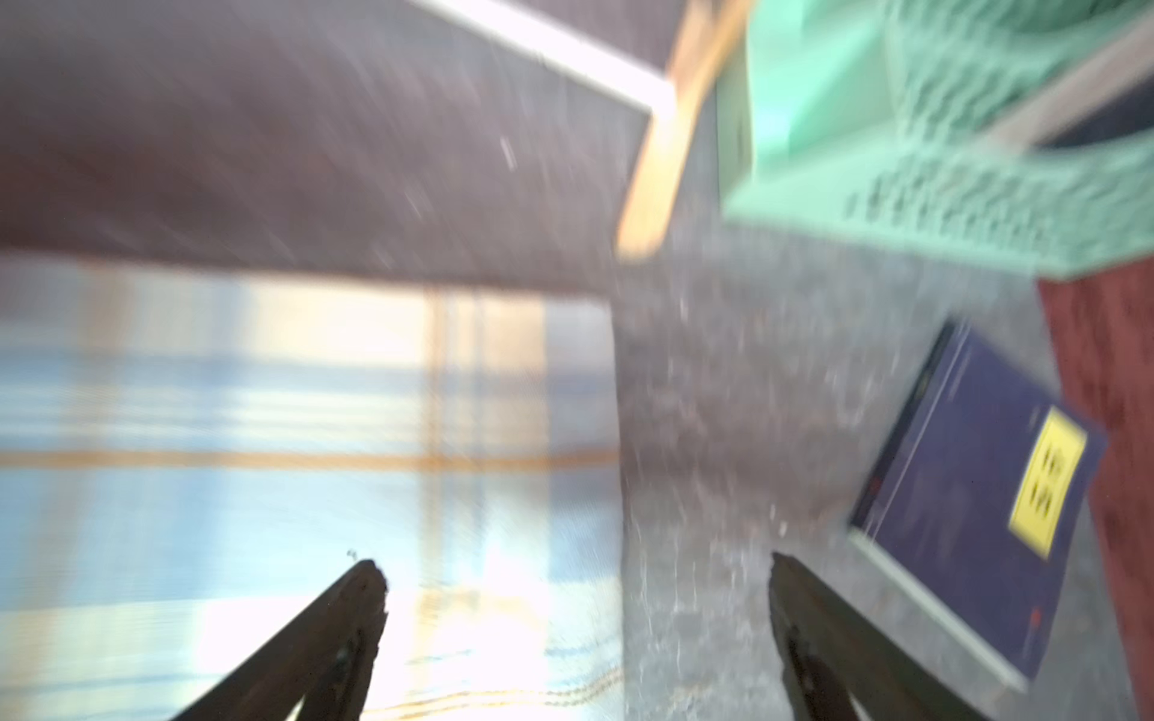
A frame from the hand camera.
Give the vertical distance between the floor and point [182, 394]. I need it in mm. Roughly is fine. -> 19 mm.
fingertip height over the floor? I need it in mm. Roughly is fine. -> 140 mm.
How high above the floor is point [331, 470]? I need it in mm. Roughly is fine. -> 20 mm.
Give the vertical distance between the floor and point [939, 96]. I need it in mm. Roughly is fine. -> 55 mm.
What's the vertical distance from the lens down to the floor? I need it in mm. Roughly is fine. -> 243 mm.
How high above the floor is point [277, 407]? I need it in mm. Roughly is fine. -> 19 mm.
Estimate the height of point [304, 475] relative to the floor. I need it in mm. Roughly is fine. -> 20 mm.
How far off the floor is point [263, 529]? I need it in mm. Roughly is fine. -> 20 mm.
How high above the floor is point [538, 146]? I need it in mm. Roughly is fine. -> 0 mm.
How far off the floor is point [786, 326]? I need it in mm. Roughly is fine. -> 0 mm.
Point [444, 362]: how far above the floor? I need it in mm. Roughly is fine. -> 20 mm.
